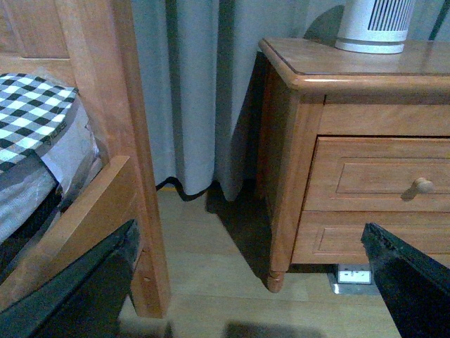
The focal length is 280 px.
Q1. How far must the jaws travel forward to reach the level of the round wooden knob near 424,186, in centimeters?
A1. 28.7 cm

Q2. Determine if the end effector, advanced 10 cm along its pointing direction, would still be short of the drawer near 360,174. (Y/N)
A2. Y

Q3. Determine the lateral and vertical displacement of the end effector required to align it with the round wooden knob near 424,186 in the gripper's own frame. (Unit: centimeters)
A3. Right 30.3 cm / down 16.5 cm

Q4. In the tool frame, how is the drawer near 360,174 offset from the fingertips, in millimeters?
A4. Right 207 mm / down 154 mm / forward 305 mm

